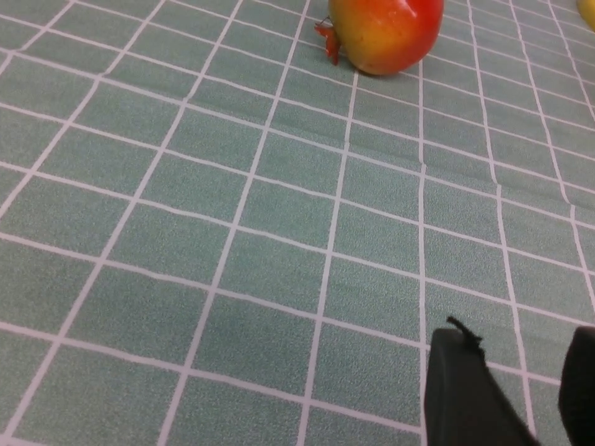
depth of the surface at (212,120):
12.3 inches
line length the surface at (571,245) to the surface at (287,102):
7.3 inches
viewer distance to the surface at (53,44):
12.7 inches
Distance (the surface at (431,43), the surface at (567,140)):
4.8 inches
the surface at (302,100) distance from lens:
13.8 inches
